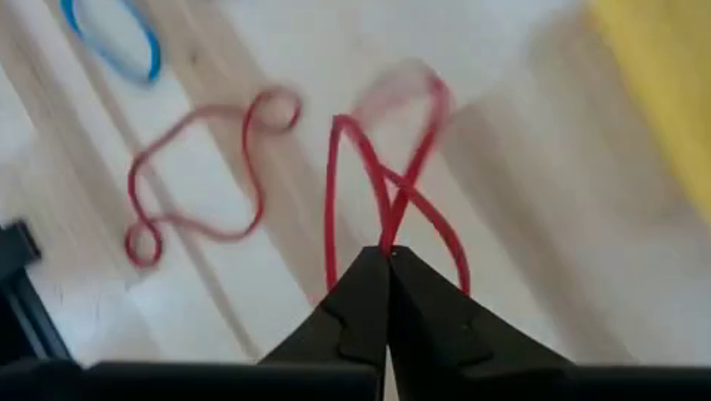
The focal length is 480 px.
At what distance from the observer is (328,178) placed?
0.224m

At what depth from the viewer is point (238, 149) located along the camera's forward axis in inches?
9.16

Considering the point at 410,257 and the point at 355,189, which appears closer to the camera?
the point at 410,257

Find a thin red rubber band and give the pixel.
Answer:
(392,174)

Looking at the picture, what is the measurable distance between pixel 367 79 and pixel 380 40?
0.71 inches

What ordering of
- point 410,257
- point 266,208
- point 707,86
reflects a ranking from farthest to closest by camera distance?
point 266,208, point 707,86, point 410,257

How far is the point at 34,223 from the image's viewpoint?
0.866 ft

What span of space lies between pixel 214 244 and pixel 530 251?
5.87 inches

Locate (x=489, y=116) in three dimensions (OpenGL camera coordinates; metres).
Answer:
(0.057, 0.036, -0.206)

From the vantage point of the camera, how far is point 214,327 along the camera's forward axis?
245 millimetres

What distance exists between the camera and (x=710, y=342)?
19.6 cm

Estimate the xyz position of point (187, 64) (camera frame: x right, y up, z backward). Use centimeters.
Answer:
(-8.4, 6.8, -23.4)

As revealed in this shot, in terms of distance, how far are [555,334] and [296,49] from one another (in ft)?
0.561

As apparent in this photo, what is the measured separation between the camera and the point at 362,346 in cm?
6.1

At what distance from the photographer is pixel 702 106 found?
0.612 ft

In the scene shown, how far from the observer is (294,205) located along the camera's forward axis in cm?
22.9

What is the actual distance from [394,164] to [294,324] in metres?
0.092

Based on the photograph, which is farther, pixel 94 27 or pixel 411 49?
pixel 94 27
